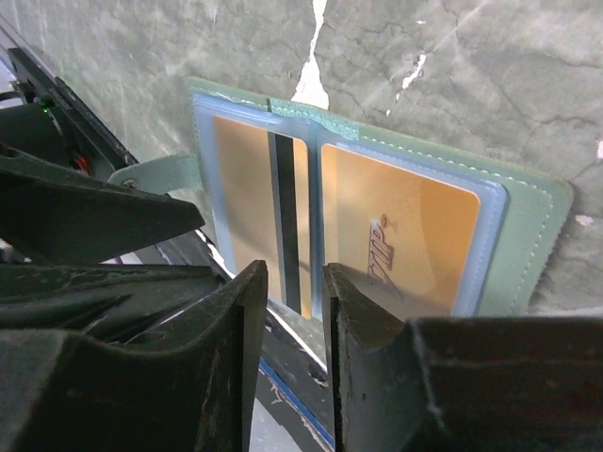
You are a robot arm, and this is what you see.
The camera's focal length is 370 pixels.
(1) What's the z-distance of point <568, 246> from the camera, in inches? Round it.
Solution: 4 in
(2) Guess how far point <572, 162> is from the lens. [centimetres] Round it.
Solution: 8 cm
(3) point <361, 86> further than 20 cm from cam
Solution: no
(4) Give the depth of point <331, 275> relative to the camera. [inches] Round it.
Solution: 5 in
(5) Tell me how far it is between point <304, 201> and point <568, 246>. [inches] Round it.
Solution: 3 in
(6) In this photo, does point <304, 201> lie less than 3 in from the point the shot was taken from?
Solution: no
